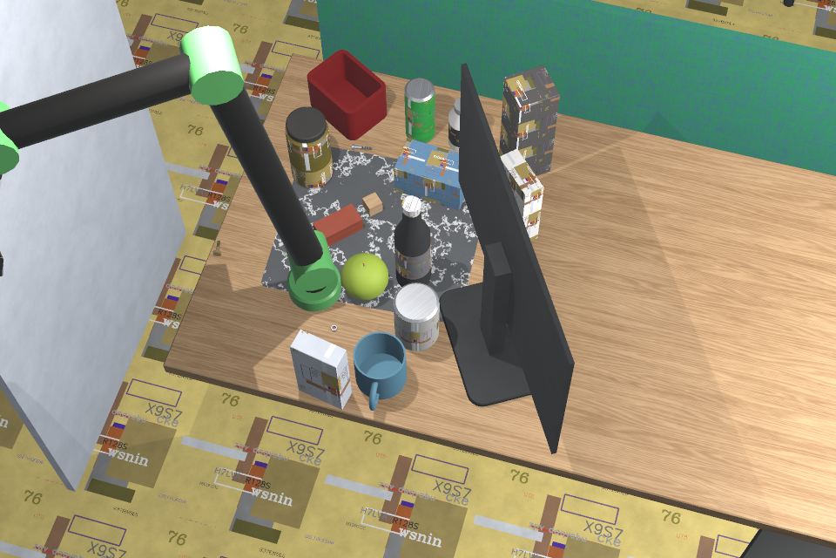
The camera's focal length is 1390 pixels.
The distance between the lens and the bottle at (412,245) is 7.4 feet.
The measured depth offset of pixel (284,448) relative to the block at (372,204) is 2.3 feet.
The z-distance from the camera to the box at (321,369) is 7.1 feet.
